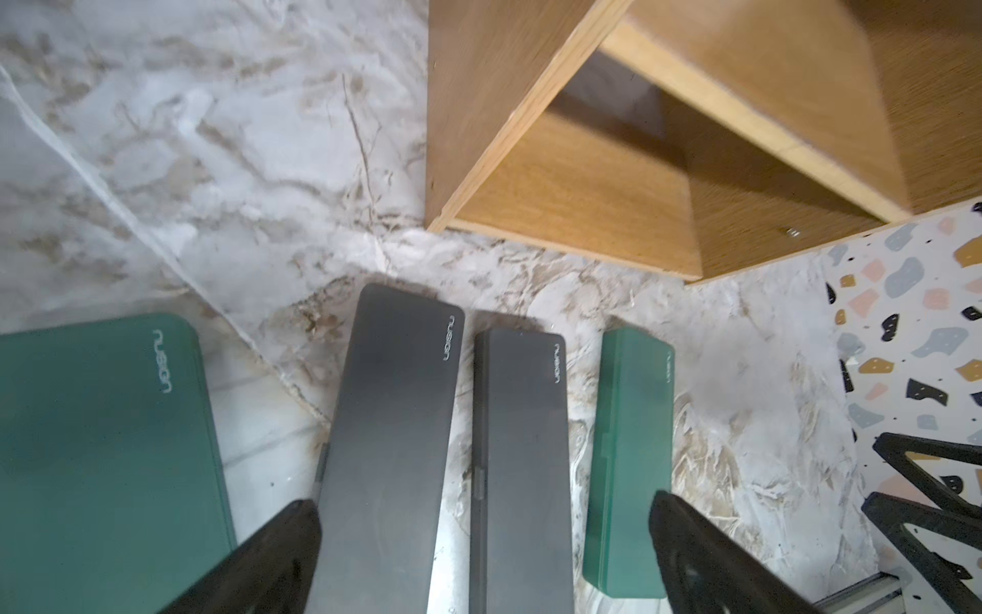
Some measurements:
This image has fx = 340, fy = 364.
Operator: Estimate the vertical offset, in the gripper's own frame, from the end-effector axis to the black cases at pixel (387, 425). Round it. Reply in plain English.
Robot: The TCP, moving up or down in the end effector's frame to center on the black cases at pixel (387, 425), needs to go 0.05 m down.
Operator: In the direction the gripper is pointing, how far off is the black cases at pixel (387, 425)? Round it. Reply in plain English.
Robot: Along where the gripper points, the separation between its tips and the black cases at pixel (387, 425) is 0.09 m.
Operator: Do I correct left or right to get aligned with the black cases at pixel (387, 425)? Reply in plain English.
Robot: Relative to my fingers, the black cases at pixel (387, 425) is on my left.
